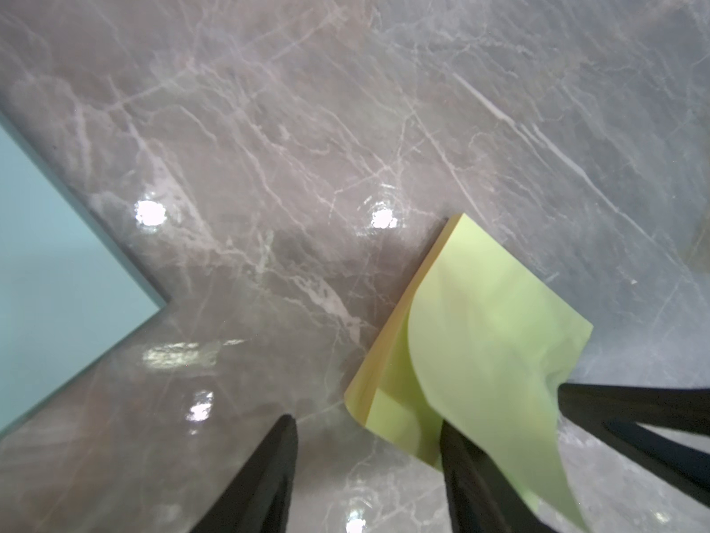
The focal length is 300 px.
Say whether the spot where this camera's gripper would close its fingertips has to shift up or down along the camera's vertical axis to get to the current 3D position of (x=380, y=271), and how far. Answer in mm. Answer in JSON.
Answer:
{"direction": "up", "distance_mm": 47}

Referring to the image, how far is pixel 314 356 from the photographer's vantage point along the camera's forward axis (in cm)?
10.7

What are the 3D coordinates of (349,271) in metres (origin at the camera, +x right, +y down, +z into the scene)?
(-0.002, 0.002, 0.109)

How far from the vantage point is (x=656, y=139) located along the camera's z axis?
13.7 centimetres

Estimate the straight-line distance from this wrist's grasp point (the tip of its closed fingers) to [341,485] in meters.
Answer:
0.032

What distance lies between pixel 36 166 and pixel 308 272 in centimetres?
7.7

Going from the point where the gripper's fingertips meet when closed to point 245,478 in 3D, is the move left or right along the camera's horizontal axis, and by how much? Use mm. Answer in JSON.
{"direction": "left", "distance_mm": 30}

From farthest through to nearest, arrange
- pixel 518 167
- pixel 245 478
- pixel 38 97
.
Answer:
pixel 518 167
pixel 38 97
pixel 245 478

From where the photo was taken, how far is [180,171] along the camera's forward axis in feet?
0.318

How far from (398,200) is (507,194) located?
4.9 centimetres

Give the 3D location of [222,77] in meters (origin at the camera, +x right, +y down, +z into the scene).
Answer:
(-0.043, -0.057, 0.098)

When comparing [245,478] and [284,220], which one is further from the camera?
[284,220]

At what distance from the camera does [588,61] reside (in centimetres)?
12.7

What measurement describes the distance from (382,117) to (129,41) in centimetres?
8.1

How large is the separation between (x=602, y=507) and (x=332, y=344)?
0.505 feet

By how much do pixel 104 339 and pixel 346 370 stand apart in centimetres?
7.3

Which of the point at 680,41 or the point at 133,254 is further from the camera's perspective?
the point at 680,41

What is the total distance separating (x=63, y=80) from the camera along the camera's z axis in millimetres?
90

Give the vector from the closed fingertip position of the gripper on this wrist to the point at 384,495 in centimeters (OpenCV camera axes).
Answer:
(0.6, 3.3, 1.9)

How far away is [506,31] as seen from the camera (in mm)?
118

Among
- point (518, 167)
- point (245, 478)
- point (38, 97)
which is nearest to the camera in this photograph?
point (245, 478)

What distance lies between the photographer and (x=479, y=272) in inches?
4.23

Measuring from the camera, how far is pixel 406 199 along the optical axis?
0.368 ft

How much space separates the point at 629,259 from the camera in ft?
0.446

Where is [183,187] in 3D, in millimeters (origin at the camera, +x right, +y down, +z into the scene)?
(-54, -23, 97)

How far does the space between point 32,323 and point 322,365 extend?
8.0 centimetres
